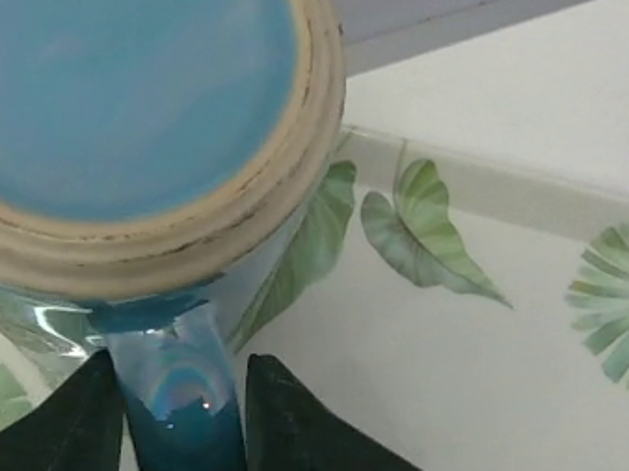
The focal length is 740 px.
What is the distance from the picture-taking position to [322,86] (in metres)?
0.123

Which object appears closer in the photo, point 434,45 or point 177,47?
point 177,47

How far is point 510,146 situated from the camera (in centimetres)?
26.3

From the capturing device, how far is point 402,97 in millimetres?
261

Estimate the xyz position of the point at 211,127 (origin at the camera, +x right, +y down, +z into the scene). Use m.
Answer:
(-0.016, -0.017, 0.115)

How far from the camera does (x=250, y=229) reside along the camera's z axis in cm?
11.5

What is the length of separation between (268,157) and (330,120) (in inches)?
0.57

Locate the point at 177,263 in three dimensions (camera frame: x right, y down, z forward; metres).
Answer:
(-0.021, 0.004, 0.110)

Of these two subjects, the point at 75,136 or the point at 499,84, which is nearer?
the point at 75,136

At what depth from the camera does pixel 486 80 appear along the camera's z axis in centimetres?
27.2

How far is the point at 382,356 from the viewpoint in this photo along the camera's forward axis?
8.88 inches

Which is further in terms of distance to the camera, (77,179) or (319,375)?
(319,375)

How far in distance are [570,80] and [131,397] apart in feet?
0.722

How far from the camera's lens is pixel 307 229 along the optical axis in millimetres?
232

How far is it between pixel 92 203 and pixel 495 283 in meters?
0.164

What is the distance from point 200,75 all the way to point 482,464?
0.156 meters

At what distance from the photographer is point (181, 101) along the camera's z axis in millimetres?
115
